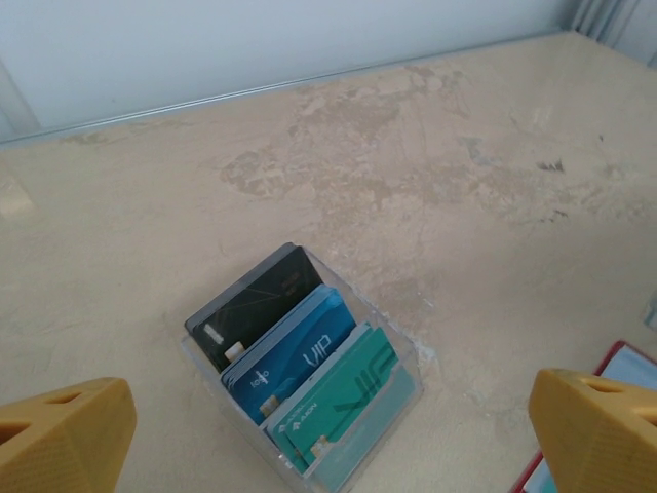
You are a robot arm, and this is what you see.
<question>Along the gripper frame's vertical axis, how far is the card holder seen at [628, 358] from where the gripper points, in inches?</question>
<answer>down 5.3 inches</answer>
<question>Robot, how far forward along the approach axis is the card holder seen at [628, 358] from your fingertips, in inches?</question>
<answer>6.3 inches</answer>
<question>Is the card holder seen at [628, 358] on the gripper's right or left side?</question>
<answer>right</answer>
